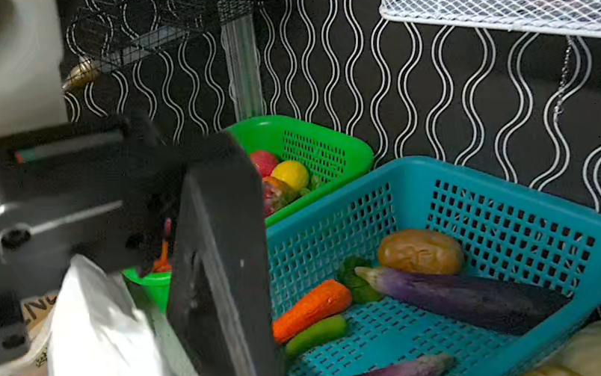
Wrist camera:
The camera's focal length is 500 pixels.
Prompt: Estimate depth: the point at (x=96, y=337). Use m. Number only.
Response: 0.11

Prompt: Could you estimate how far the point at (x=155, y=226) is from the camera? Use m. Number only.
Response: 0.14

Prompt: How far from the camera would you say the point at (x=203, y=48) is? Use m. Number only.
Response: 0.82

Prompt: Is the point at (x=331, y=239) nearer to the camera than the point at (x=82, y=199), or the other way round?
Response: point at (x=82, y=199)

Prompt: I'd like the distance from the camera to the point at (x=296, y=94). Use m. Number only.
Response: 0.83

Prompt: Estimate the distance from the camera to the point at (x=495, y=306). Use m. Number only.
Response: 0.56

